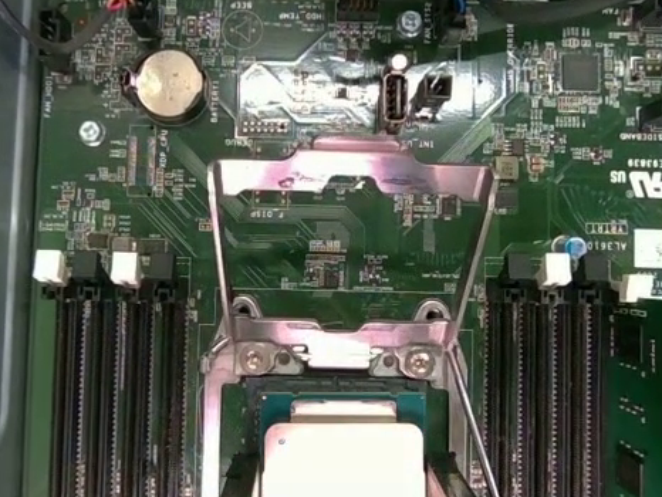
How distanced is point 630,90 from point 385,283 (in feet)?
0.31

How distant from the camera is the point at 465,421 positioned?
16.4cm

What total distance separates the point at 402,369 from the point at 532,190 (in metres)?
0.07

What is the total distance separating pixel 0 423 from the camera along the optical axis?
6.01 inches

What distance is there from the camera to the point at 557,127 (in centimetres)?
17.1

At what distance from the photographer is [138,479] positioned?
160mm

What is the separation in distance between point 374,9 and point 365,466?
0.13 meters

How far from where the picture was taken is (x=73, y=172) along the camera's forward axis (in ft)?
0.54

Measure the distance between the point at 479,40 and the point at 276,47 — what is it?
0.06m

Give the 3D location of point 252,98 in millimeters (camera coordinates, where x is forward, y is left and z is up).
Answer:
(168, 24, 45)

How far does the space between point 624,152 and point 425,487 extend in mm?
114

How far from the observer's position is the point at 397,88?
0.518ft

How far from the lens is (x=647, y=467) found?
0.470 ft

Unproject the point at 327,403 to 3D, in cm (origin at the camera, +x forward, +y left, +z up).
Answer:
(15.0, 0.1, -4.1)

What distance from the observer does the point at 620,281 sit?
0.503 feet

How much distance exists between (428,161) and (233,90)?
0.06m

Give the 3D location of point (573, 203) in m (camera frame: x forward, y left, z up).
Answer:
(0.170, -0.072, 0.013)

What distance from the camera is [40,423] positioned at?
15.9cm
